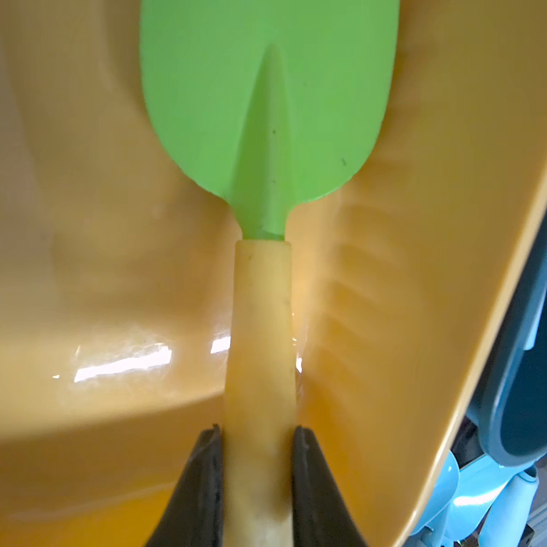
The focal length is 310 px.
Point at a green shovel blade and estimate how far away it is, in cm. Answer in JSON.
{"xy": [266, 76], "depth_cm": 8.1}
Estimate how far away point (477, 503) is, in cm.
26.3
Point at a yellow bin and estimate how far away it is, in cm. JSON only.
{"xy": [27, 251], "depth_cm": 9.1}
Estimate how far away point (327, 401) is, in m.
0.138
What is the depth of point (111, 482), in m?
0.127
